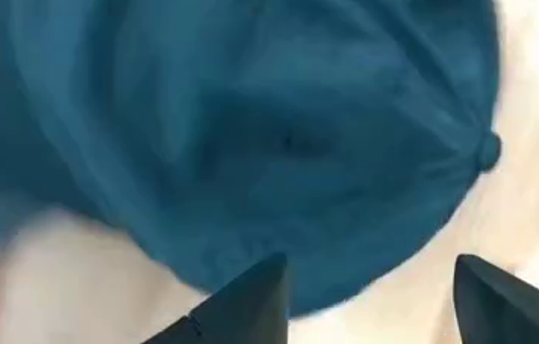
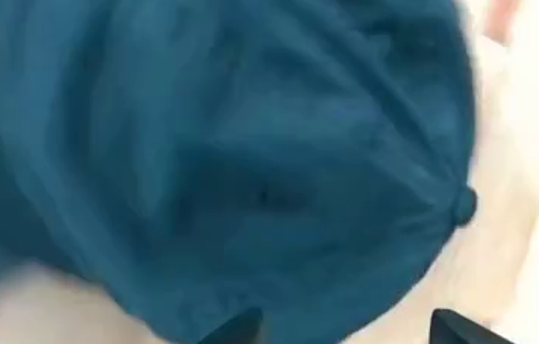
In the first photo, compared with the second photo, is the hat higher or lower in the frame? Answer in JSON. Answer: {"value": "higher"}
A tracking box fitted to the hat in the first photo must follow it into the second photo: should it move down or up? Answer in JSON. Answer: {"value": "down"}
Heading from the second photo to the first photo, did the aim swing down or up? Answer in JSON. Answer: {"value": "down"}
